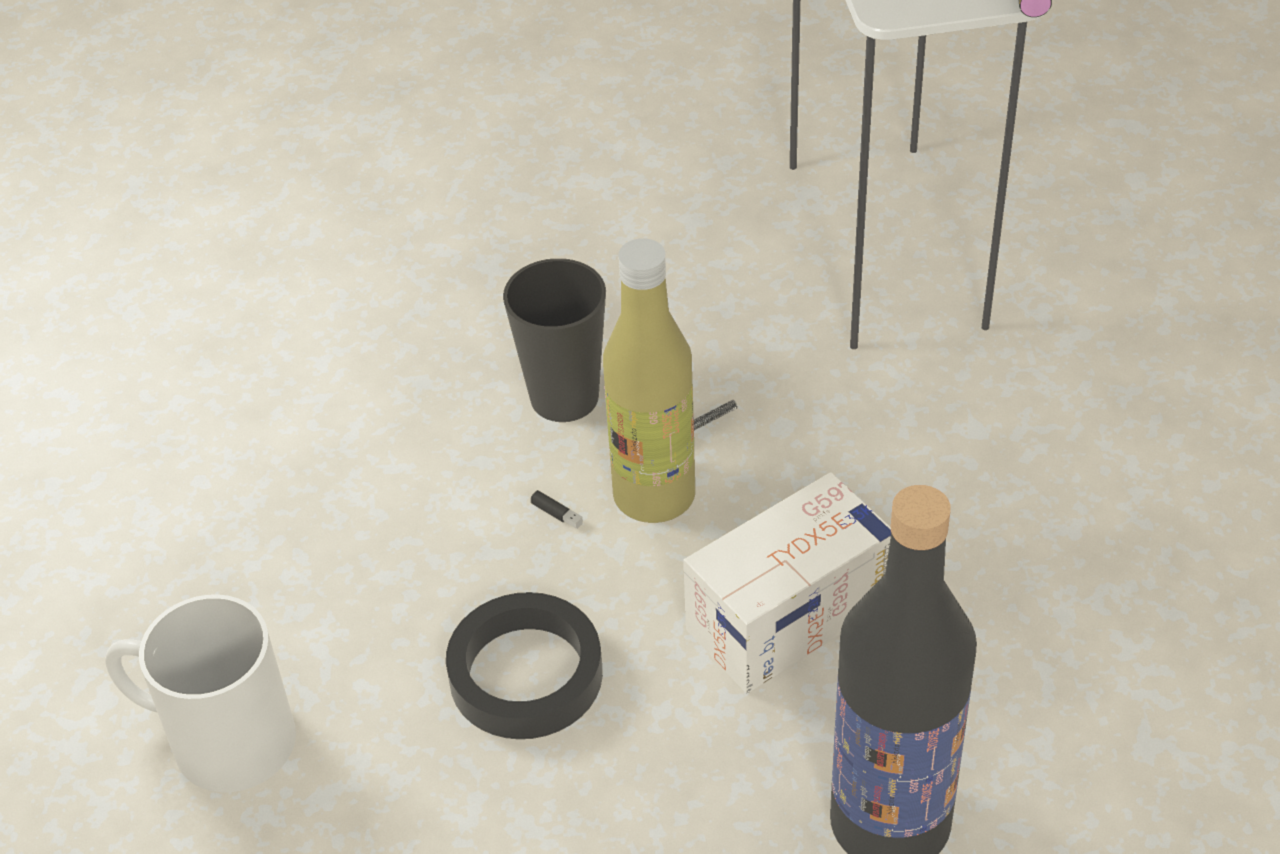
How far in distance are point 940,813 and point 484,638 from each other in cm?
33.6

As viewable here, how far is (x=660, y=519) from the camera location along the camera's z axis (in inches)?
56.13

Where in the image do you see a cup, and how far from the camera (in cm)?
(558, 351), 143.1 cm

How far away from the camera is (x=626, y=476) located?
1400 mm

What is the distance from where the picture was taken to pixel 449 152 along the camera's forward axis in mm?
1718

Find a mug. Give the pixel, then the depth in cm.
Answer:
(204, 660), 130.7 cm

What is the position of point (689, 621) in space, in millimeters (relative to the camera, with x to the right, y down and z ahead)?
(33, 131, 1350)

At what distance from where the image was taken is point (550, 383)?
57.53 inches

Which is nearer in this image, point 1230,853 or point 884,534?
point 1230,853

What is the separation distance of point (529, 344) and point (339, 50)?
0.519m

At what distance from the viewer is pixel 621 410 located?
135.1 cm

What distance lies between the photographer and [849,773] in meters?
1.179

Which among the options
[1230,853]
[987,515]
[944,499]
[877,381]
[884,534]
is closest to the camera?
[944,499]

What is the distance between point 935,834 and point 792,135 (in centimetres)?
66.1

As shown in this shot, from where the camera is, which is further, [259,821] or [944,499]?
[259,821]

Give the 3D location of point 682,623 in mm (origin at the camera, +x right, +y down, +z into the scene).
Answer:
(29, 134, 1367)

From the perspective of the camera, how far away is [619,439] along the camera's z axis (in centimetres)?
137.6

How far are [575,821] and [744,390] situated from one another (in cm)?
39.0

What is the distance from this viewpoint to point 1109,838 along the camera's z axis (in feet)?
4.072
